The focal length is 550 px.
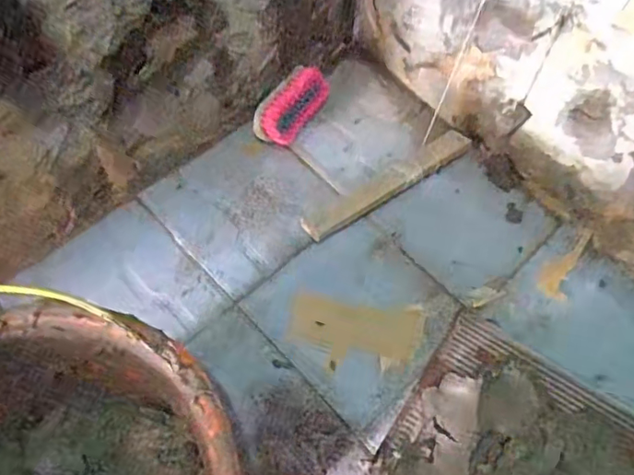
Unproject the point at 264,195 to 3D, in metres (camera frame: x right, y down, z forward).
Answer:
(-0.068, -0.055, 0.713)

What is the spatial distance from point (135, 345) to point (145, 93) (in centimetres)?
33.1

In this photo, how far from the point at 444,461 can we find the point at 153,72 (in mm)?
518

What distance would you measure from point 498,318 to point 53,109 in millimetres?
544

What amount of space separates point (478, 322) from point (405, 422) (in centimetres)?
15.5

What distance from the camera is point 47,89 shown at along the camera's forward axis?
535mm

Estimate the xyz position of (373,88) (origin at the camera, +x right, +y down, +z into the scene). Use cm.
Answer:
(8.4, -22.0, 80.8)

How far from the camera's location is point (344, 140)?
0.754 m

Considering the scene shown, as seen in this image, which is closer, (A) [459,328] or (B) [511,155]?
(A) [459,328]

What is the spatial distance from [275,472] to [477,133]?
517 mm

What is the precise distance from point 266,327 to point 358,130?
0.307 metres

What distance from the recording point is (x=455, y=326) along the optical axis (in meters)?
0.641

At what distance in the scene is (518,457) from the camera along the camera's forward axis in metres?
0.527

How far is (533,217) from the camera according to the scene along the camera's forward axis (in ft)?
2.371

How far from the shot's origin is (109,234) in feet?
2.211

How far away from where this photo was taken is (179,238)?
677mm

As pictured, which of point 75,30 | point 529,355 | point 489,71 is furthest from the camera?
point 489,71

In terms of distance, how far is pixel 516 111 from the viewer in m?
0.671

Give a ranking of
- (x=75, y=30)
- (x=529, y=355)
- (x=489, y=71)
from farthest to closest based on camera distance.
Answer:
(x=489, y=71) > (x=529, y=355) > (x=75, y=30)

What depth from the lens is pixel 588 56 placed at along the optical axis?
0.584 meters

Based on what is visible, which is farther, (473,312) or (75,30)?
(473,312)

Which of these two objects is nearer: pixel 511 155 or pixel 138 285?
pixel 138 285

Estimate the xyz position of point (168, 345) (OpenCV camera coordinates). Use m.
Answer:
(-0.113, 0.082, 0.415)
